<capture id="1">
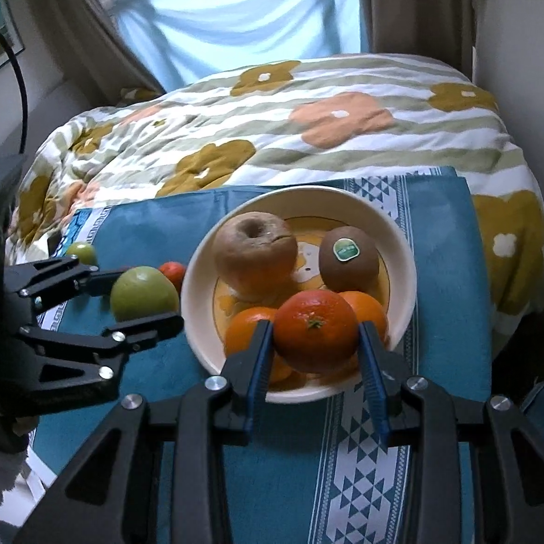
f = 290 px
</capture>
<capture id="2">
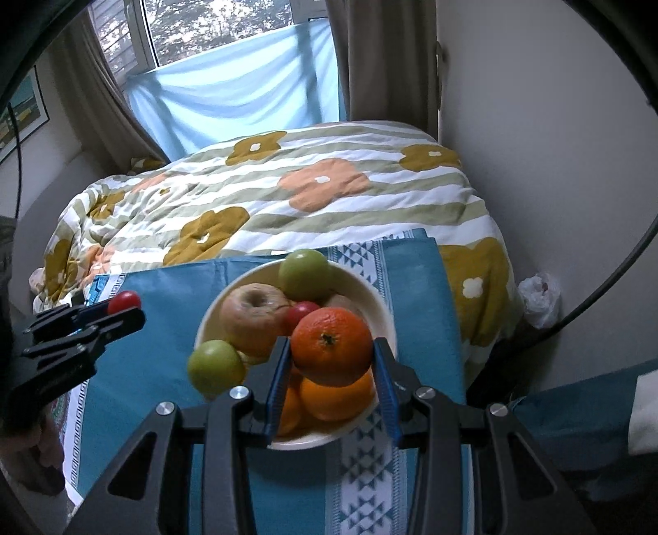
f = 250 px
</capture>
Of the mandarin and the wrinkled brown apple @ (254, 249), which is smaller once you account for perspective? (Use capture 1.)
the mandarin
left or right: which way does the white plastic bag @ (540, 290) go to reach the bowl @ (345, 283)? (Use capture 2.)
left
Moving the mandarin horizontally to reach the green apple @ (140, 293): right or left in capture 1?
left
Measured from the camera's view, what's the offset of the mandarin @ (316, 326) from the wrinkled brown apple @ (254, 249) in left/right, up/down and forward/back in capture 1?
right by 4.5 centimeters, then down by 3.2 centimeters, then back by 10.3 centimeters
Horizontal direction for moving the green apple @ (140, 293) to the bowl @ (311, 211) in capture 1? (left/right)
right
